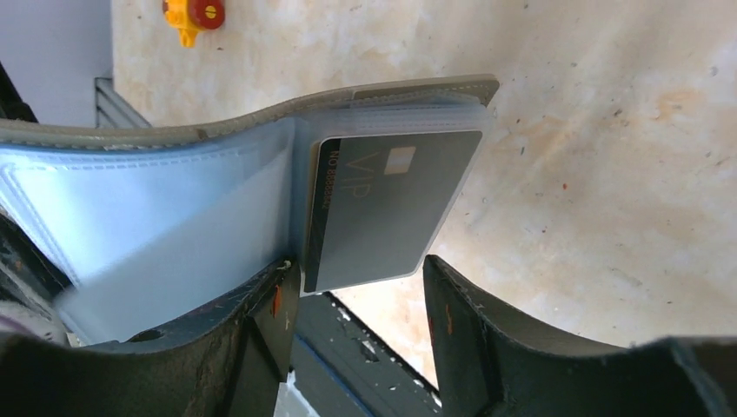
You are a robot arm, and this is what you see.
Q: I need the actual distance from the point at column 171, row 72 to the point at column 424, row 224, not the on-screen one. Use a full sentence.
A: The point at column 171, row 72 and the point at column 424, row 224 are 38.1 cm apart.
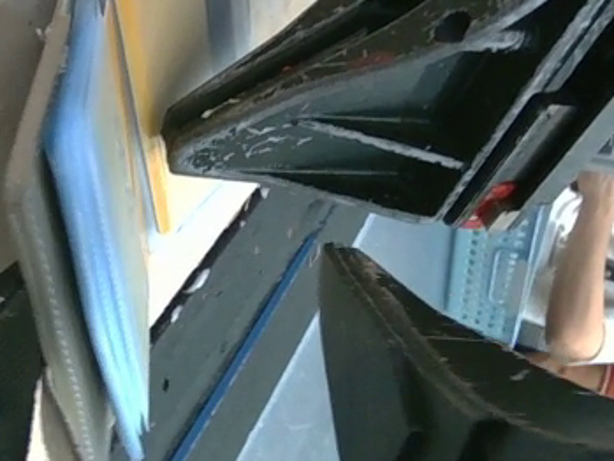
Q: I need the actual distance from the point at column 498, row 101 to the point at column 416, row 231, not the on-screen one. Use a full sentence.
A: The point at column 498, row 101 and the point at column 416, row 231 are 48.2 cm apart.
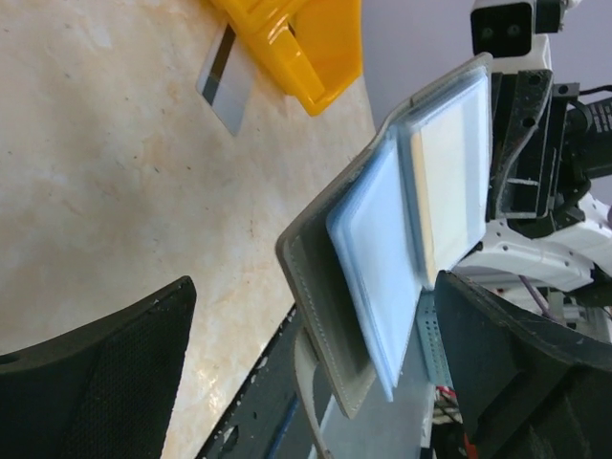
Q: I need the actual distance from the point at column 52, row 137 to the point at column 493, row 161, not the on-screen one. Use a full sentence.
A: The point at column 52, row 137 and the point at column 493, row 161 are 24.3 cm apart.
